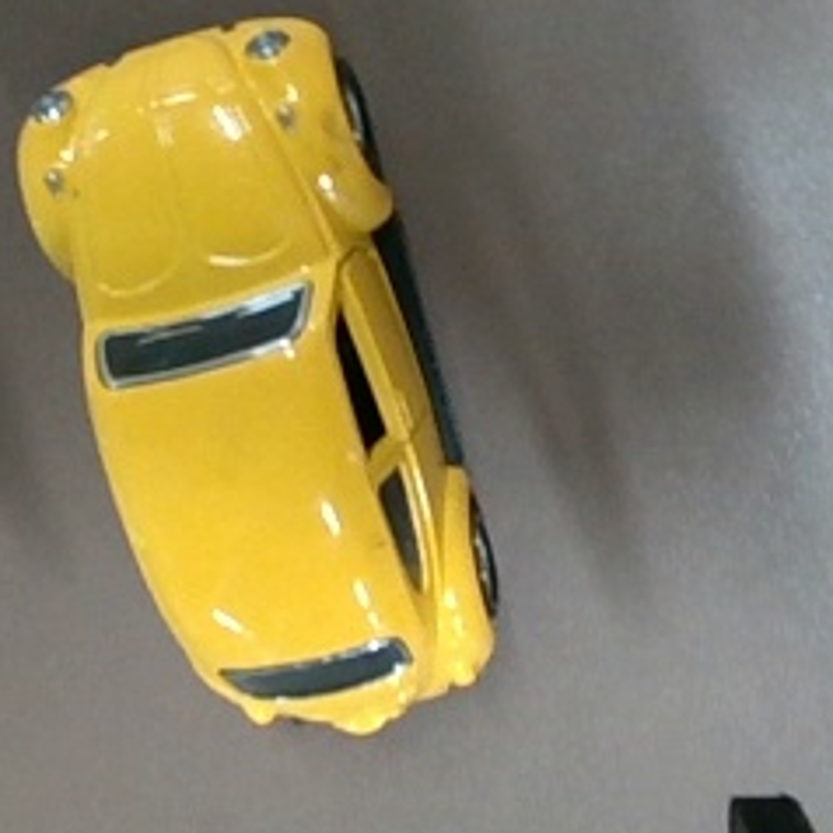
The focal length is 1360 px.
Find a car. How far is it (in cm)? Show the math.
Position in the image: (204, 183)
Opposite edges: (163, 44), (364, 733)
Span in the image = √((364 − 163)² + (733 − 44)²) = 718 px
Actual span ≈ 9.8 cm
Depth = focal length × actual span ÷ span in the image = 1360 × 9.8 ÷ 718 = 18.6 cm
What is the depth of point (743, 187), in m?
0.192
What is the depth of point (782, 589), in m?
0.206
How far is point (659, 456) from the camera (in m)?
0.203
